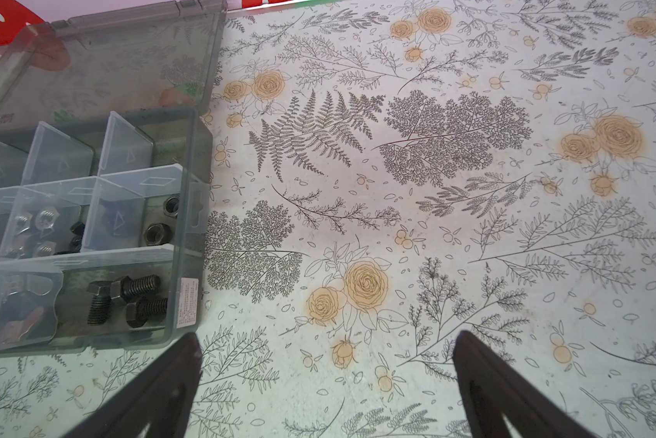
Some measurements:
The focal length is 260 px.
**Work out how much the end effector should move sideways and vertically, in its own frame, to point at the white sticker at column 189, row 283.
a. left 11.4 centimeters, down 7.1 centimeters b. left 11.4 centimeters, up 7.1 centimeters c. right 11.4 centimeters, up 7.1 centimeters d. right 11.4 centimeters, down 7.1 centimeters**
a

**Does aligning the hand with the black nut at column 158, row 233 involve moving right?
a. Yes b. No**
b

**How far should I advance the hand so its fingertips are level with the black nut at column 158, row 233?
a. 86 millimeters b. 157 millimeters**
b

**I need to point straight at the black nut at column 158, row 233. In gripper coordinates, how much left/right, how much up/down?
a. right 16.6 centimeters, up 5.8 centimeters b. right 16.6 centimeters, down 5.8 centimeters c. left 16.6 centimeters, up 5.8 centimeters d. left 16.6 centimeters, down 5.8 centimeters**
d

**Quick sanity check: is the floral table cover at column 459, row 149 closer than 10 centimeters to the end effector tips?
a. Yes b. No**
b

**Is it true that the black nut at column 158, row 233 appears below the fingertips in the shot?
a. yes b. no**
b

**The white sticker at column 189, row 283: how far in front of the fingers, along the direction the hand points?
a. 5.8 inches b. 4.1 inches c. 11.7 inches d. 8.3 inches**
b

